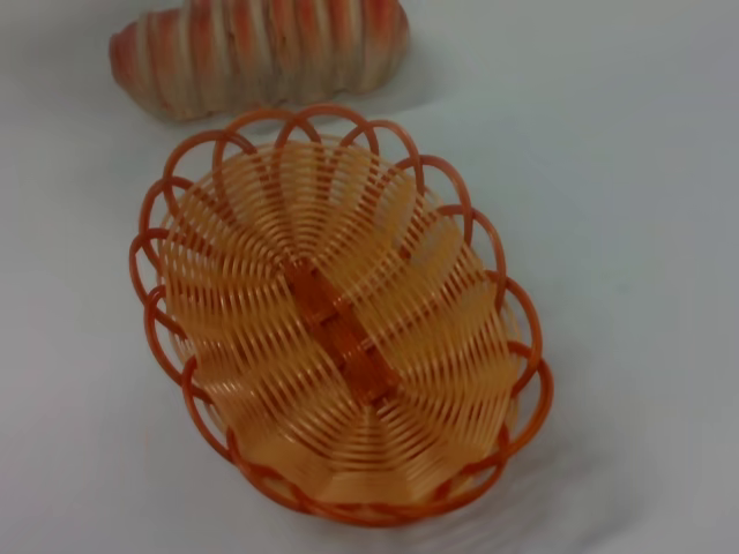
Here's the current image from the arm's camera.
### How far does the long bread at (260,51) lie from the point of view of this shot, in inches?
13.0 inches or so.

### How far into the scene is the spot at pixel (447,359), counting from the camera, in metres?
Maybe 0.256 metres.

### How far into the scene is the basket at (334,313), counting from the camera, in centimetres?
27.8 centimetres or so.

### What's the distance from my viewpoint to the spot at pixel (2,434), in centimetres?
About 26.5 centimetres.

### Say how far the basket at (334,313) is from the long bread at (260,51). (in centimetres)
They're about 13.7 centimetres apart.

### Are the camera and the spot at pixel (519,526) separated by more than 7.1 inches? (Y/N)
Y

